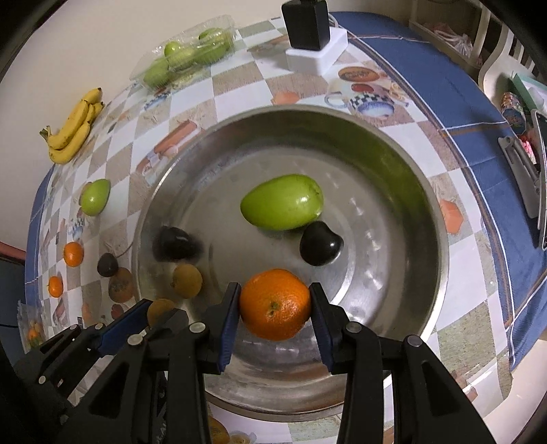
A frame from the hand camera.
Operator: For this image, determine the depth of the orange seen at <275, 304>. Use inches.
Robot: 3.8in
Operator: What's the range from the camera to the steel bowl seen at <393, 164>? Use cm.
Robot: 12.7cm
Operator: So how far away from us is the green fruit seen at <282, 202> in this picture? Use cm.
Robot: 12.9cm
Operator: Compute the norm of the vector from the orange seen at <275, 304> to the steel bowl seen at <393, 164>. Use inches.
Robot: 4.9in
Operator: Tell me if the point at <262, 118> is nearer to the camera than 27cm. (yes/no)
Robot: yes
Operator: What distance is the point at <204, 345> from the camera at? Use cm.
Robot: 7.1cm
